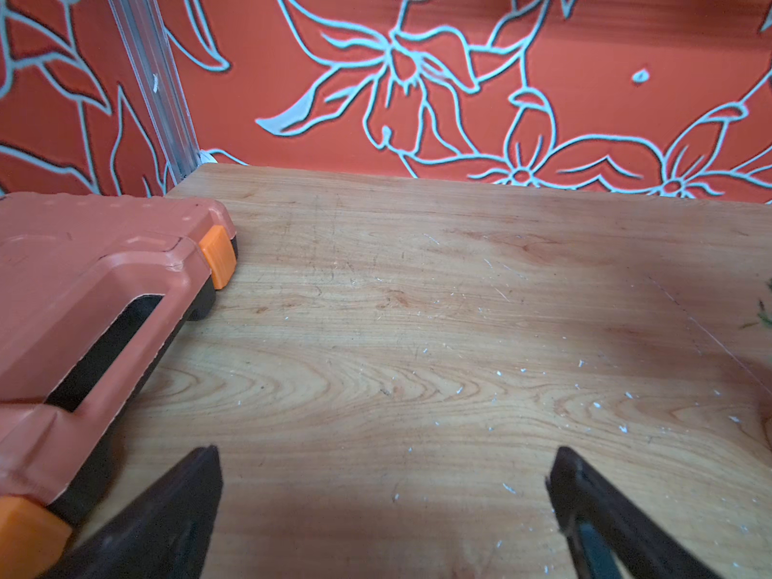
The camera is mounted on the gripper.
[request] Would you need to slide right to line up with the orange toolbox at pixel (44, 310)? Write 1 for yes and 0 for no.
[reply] 0
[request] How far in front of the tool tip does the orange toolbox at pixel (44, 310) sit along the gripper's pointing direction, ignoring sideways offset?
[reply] ~3.5 inches.
